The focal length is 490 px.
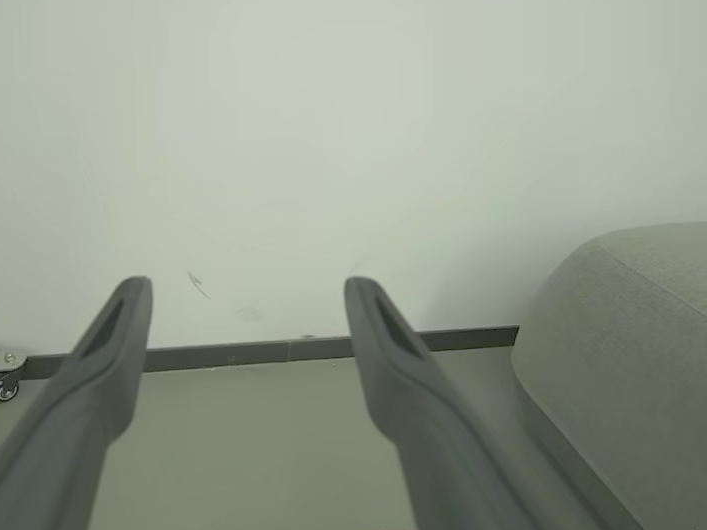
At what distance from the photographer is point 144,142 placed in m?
0.660

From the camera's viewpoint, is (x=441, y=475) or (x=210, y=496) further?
(x=210, y=496)

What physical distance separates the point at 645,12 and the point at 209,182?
67.9cm

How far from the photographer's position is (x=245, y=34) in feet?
2.075

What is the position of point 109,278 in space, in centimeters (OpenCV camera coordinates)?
(-39.8, 2.3, 74.4)

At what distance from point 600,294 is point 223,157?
1.744 feet

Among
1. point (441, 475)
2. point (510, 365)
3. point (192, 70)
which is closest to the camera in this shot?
point (441, 475)

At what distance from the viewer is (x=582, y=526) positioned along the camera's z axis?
71.0 cm

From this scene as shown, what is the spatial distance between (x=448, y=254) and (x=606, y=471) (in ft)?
1.311

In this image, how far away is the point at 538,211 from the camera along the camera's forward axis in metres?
0.905

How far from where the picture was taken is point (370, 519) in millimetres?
676

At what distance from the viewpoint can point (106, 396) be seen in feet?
0.246

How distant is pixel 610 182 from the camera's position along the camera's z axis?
2.983 feet

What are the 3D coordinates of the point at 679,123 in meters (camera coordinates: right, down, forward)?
(0.524, -0.231, 0.878)

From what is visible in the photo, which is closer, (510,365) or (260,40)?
(260,40)

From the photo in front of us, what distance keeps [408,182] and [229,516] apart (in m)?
0.563

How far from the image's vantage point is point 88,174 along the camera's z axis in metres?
0.658

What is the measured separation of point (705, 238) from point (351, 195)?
455 millimetres

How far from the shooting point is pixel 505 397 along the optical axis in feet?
3.049

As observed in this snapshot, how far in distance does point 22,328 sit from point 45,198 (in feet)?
0.820

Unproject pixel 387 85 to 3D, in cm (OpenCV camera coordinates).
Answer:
(4.8, -26.0, 71.9)

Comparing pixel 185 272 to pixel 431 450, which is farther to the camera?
pixel 185 272

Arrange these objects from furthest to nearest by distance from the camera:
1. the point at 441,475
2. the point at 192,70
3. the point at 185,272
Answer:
the point at 185,272, the point at 192,70, the point at 441,475
